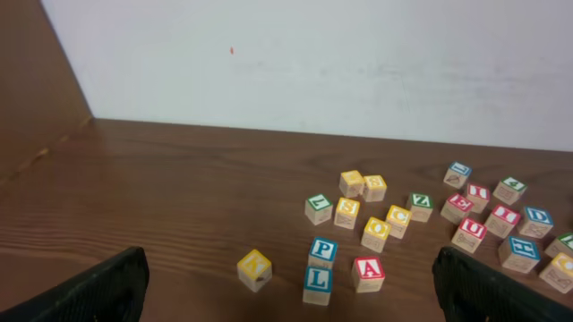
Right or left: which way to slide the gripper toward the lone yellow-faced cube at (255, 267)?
left
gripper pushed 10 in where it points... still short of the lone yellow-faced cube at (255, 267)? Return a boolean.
false
